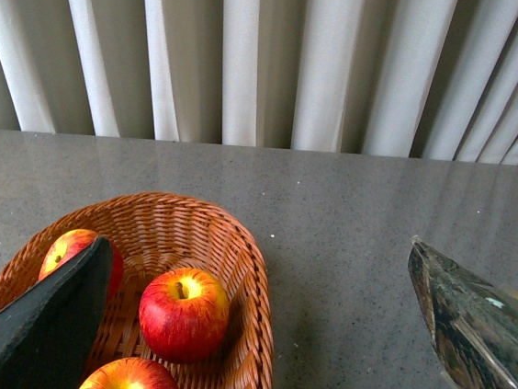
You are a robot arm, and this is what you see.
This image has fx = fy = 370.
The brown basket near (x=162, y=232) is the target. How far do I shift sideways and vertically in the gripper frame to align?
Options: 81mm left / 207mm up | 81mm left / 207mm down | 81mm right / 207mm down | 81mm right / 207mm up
81mm left / 207mm down

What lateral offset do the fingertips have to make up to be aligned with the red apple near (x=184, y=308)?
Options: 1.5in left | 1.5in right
1.5in left

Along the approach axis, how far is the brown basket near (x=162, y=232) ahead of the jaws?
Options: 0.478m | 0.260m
0.260m

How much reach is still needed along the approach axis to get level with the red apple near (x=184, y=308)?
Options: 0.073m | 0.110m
0.110m

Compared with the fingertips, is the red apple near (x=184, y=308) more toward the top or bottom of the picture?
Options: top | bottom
bottom

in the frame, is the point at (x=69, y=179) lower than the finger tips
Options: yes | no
no

